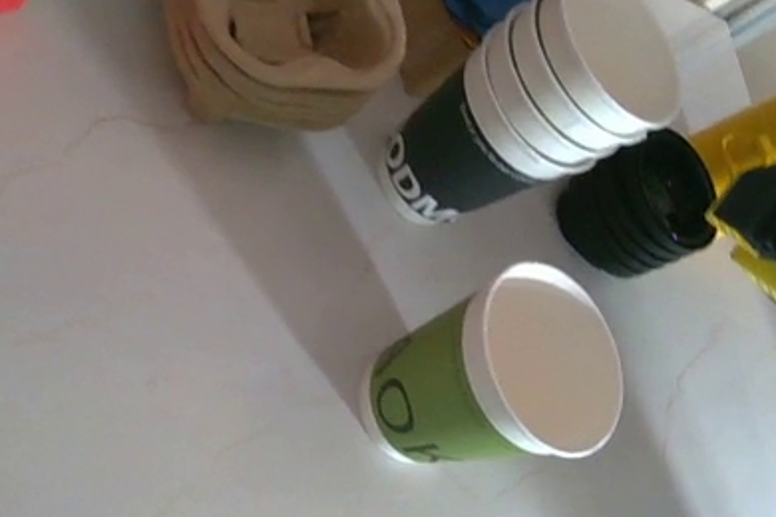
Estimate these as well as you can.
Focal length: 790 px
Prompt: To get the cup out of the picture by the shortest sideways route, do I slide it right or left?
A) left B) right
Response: B

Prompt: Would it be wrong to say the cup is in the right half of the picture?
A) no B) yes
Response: A

